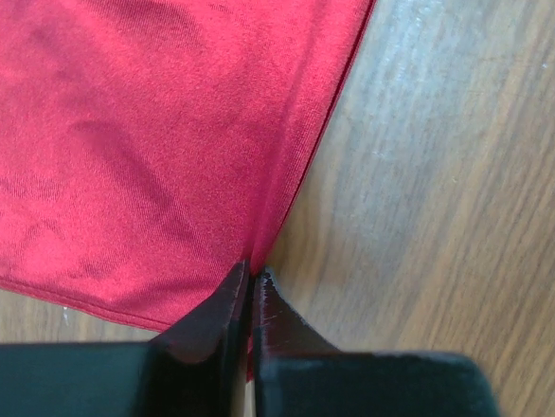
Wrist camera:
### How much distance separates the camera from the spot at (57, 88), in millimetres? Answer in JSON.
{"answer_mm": 132}

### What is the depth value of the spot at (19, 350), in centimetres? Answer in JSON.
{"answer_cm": 3.3}

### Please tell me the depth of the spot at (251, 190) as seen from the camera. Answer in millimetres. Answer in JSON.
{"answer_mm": 140}

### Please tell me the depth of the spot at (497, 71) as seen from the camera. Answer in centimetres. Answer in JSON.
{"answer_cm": 12.9}

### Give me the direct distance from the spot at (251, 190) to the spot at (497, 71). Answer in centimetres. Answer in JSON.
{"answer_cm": 9.7}

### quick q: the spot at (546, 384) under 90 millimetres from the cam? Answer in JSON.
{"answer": false}

